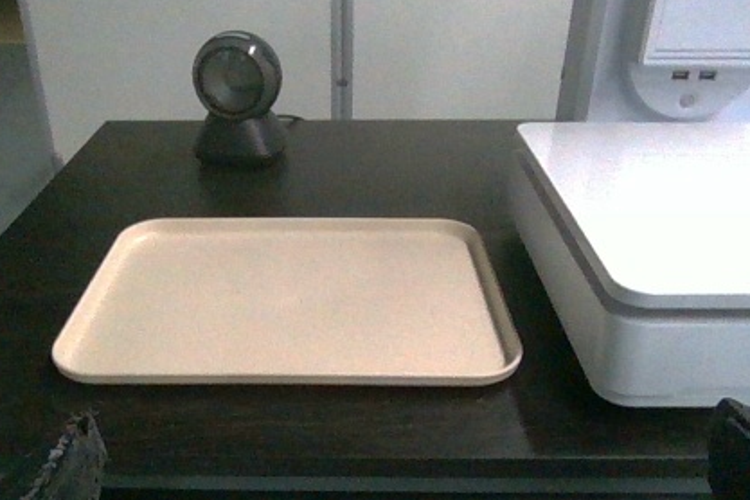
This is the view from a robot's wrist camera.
I need to move sideways to line up with the scale at (x=747, y=317), and the move is 209 millimetres right.
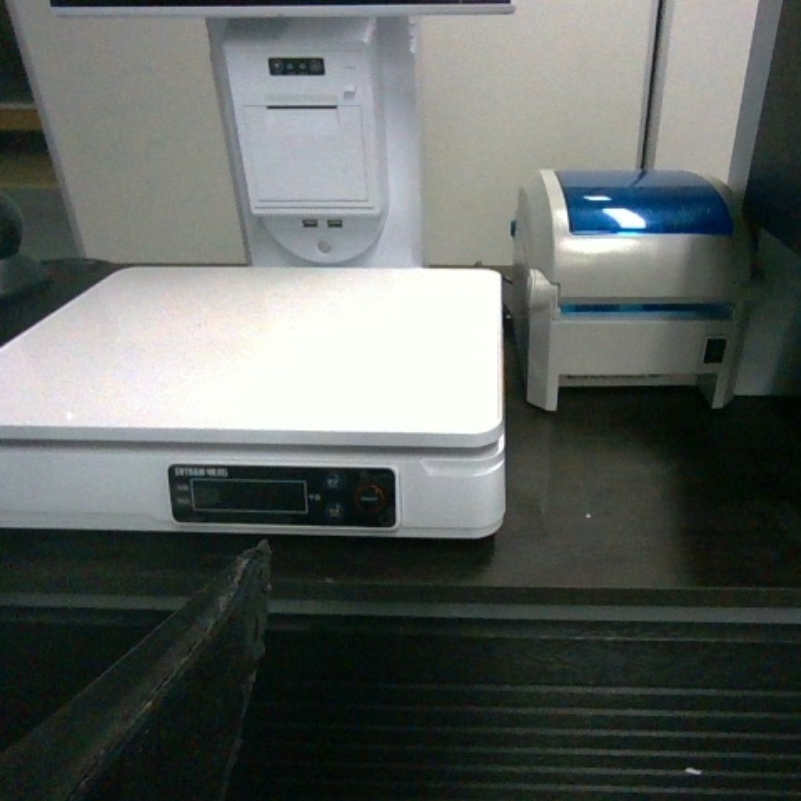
I need to move sideways to line up with the scale, and the move is 117 millimetres left.
